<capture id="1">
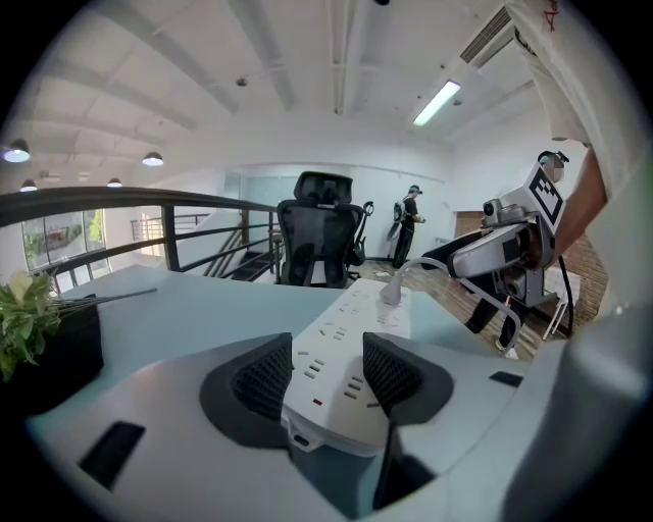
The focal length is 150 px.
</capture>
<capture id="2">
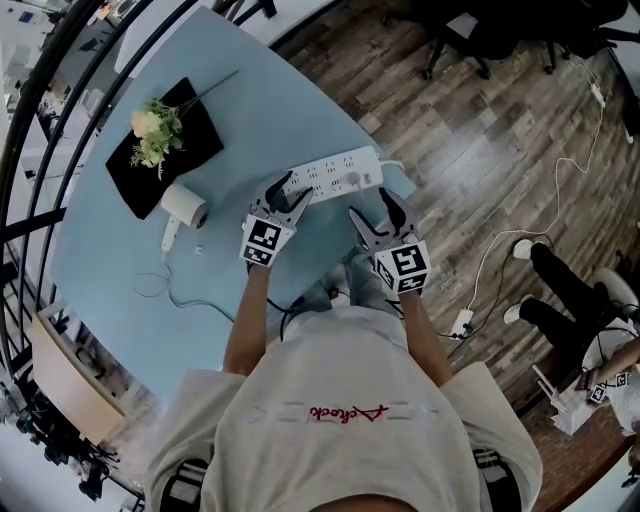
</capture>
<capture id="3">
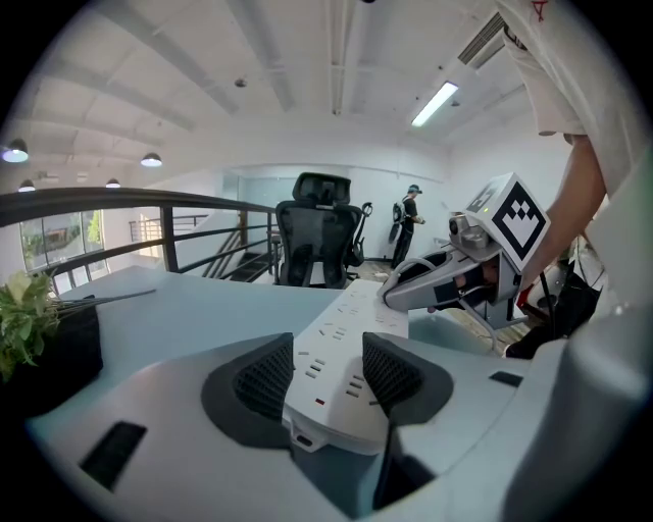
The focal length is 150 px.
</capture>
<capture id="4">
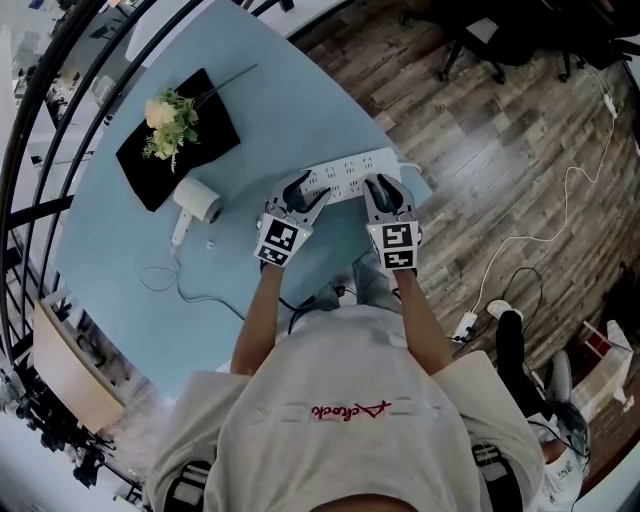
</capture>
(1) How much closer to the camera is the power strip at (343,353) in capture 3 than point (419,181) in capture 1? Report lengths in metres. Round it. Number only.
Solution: 3.0
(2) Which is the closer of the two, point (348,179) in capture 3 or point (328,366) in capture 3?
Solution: point (328,366) in capture 3
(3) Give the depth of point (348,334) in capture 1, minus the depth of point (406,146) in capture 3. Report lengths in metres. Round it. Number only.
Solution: -2.8
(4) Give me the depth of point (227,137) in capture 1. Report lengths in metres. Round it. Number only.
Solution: 2.8
